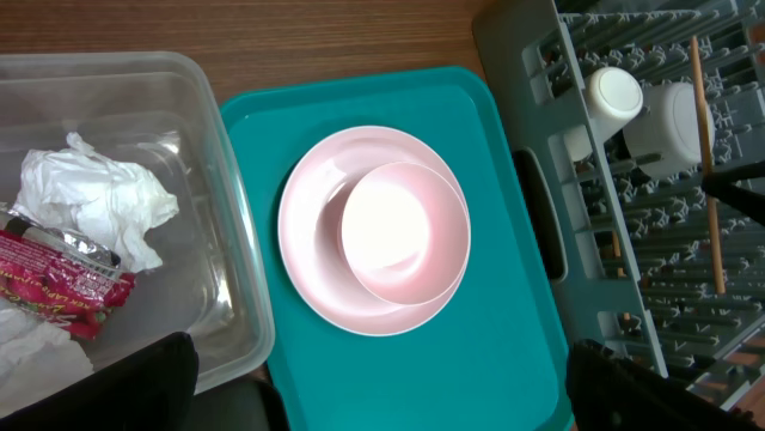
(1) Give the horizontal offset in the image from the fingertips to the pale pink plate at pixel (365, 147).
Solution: The left/right displacement of the pale pink plate at pixel (365, 147) relative to the tool tip is 1.7 centimeters to the left.
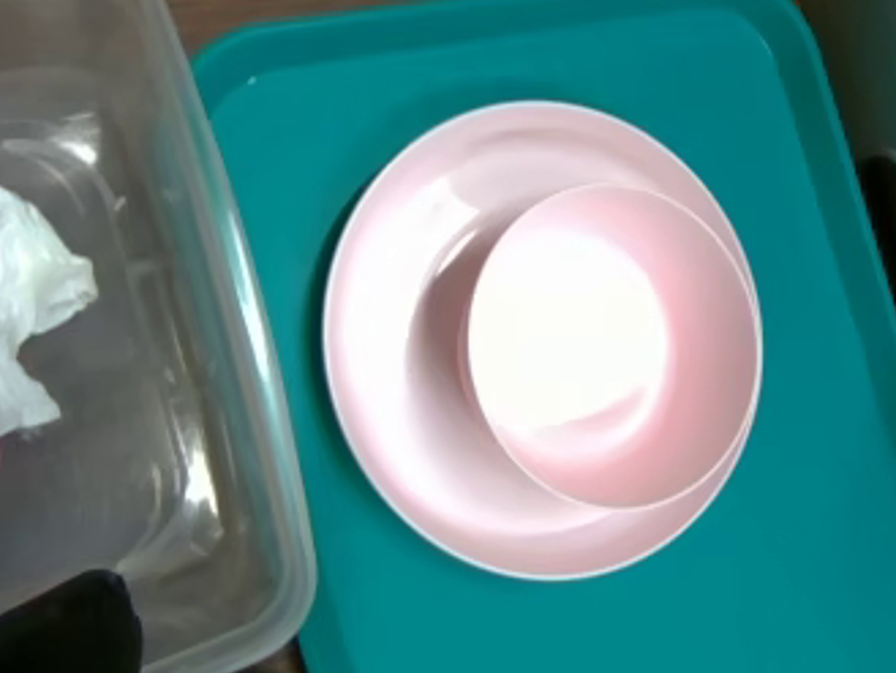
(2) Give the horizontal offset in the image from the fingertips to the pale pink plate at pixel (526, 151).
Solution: The left/right displacement of the pale pink plate at pixel (526, 151) relative to the tool tip is 1.5 centimeters to the left.
